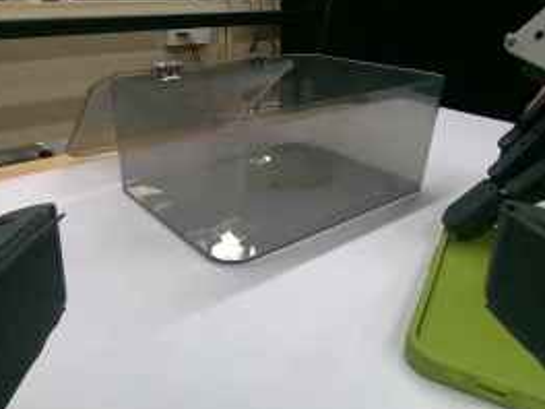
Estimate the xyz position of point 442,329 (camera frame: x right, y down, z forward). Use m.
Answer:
(0.087, 0.065, 0.244)

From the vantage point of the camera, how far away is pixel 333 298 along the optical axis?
0.266 m

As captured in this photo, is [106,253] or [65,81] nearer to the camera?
[106,253]

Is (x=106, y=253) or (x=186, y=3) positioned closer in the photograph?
(x=106, y=253)

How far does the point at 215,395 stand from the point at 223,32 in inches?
63.39

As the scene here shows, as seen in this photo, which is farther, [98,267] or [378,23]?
[378,23]

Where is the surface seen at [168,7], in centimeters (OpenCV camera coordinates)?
(-35.3, -66.6, 146.4)

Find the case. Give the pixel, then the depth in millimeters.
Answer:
(469, 325), 248 millimeters

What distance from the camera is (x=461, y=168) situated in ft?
1.541

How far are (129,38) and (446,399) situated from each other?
1486 millimetres

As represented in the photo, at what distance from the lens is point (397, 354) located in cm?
22.9

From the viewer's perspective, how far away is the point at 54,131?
4.544ft

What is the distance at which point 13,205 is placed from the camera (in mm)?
344

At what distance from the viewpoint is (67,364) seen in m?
0.205

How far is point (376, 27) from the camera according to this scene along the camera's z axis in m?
1.651

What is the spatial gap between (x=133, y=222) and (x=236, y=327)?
140mm

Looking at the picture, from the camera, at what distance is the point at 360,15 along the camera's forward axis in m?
1.591

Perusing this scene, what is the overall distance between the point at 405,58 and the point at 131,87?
1420mm

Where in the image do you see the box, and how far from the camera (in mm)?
[273, 151], 272 mm
